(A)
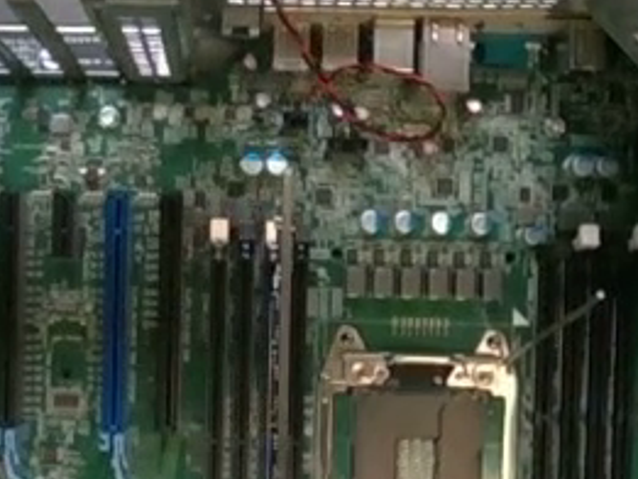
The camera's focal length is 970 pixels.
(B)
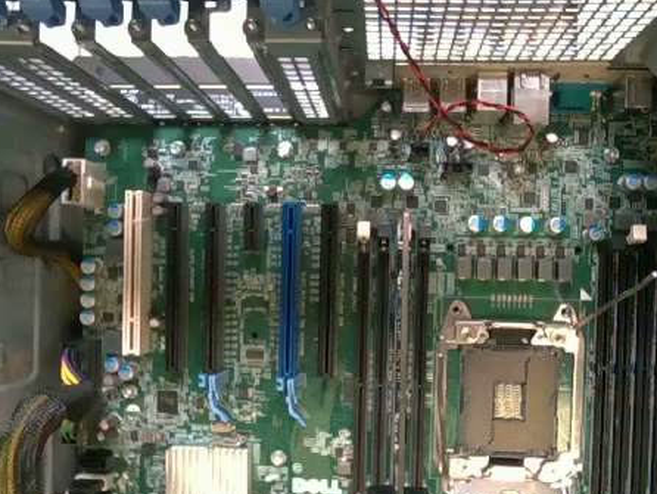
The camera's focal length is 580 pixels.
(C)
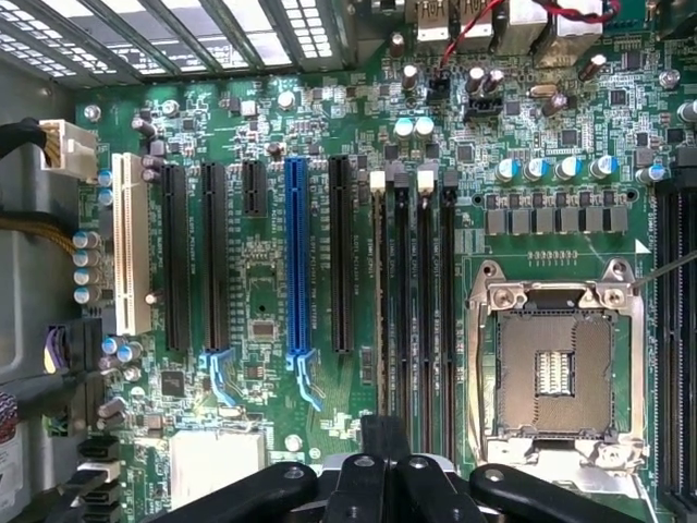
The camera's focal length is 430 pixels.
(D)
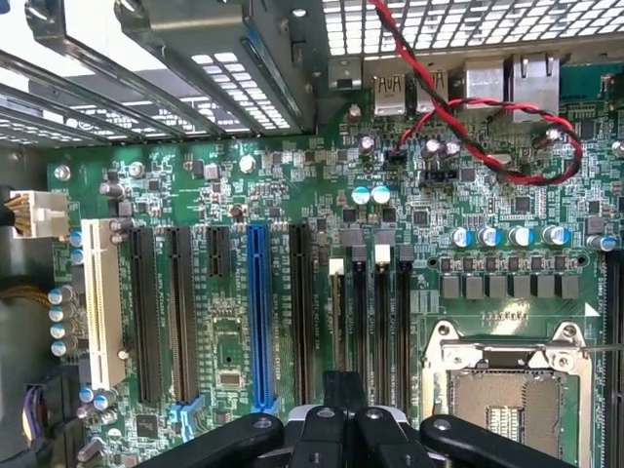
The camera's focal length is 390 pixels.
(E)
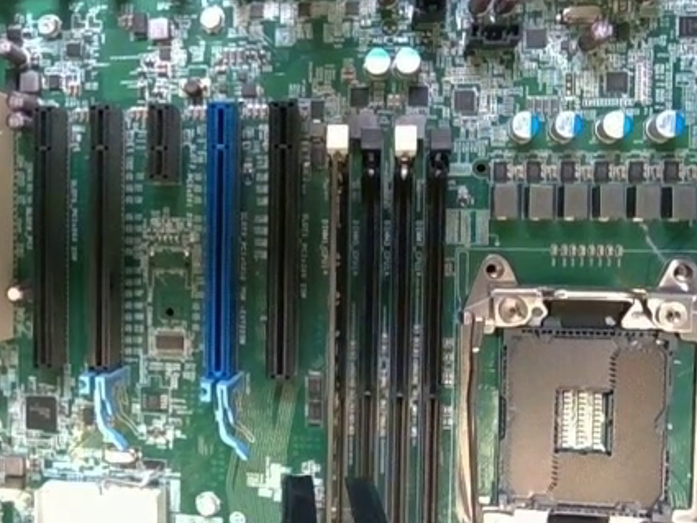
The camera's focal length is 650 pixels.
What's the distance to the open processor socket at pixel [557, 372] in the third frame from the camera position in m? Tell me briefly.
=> 0.194 m from the camera.
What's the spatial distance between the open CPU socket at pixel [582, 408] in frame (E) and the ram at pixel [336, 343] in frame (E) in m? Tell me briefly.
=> About 0.080 m, straight-line.
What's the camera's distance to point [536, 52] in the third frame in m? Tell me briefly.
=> Estimated at 0.187 m.
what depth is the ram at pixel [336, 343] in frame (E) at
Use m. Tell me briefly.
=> Approximately 0.214 m.
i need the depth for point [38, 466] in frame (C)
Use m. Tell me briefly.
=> Looks like 0.206 m.
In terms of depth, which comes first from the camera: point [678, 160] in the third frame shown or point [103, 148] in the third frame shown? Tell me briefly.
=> Looks like point [678, 160] in the third frame shown.
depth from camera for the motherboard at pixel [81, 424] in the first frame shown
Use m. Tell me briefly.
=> Roughly 0.363 m from the viewpoint.
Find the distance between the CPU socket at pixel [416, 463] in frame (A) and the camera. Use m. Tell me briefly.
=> Looks like 0.374 m.
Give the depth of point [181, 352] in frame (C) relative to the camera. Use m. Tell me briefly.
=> Somewhere near 0.214 m.
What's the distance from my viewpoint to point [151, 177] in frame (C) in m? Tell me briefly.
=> The depth is 0.202 m.
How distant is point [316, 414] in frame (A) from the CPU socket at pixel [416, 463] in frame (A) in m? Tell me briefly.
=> About 0.043 m, straight-line.
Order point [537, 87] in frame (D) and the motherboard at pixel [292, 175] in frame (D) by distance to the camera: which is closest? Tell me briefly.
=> Should be point [537, 87] in frame (D).
